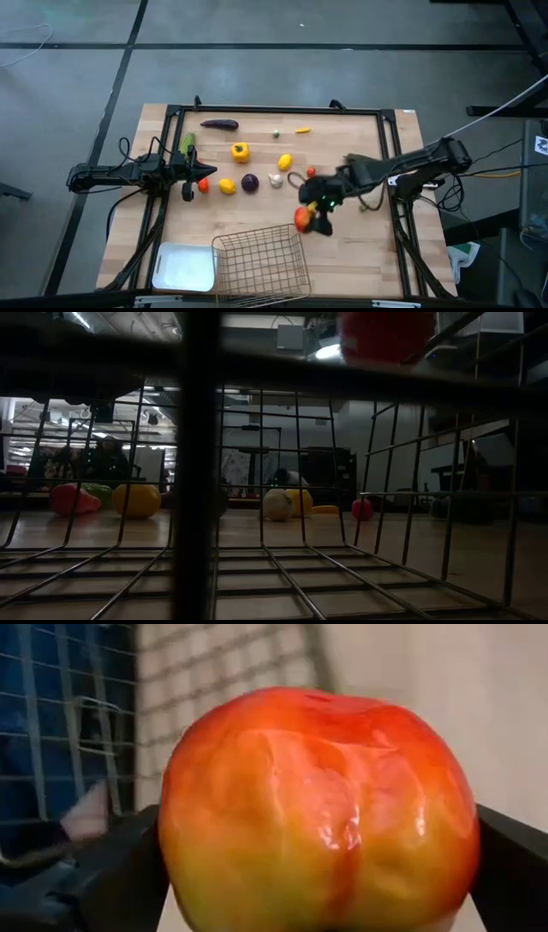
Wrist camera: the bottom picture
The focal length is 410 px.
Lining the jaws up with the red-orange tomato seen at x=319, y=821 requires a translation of 0.004m left and 0.018m up.
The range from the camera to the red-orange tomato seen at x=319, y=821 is 0.073m.
